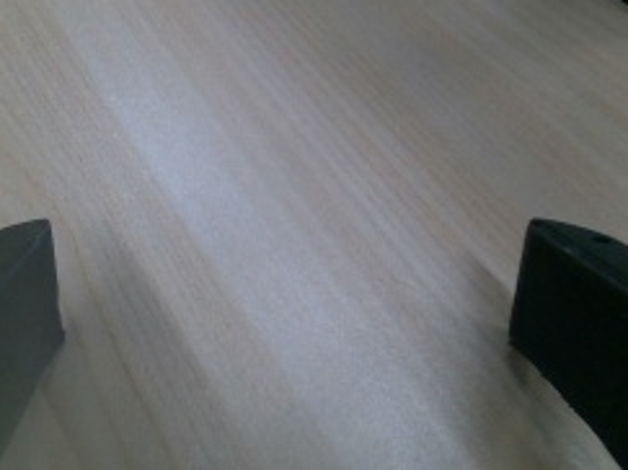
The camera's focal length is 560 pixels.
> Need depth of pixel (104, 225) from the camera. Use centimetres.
10.8 cm.
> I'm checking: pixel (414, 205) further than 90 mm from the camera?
Yes.
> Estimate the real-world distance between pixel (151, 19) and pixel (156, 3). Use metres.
0.006 m.
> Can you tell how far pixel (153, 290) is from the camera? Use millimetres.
103 mm.
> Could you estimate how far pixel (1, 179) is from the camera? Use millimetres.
110 mm.
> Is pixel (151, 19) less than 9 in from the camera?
Yes.
